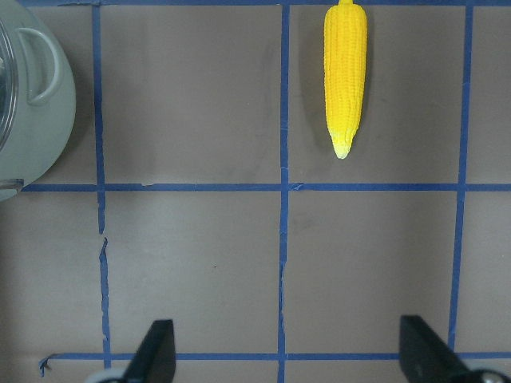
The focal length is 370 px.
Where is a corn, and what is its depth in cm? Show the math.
Pixel: (345, 19)
Edge pixels: (324, 79), (364, 79)
Apparent span = 364 − 324 = 40 px
Actual span ≈ 4.7 cm
Depth = focal length × actual span / apparent span = 370 × 4.7 / 40 = 43.5 cm
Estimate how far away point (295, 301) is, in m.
0.509
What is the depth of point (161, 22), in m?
0.469
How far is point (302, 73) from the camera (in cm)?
47.7
